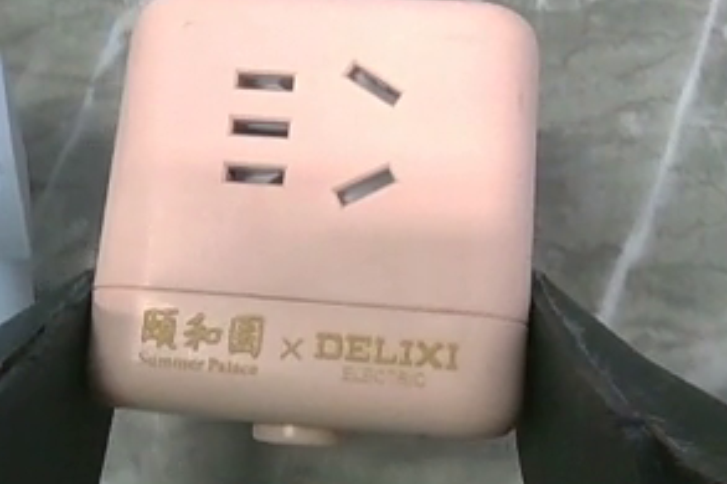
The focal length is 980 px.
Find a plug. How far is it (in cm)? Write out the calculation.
Position in the image: (313, 264)
Endpoints: (109, 205), (532, 231)
Apparent size = √((532 − 109)² + (231 − 205)²) = 424 px
Physical size ≈ 5.5 cm
Distance from the camera = focal length × physical size ÷ apparent size = 980 × 5.5 ÷ 424 = 12.7 cm
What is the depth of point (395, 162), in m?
0.125
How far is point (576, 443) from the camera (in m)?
0.104
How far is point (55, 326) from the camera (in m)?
0.122
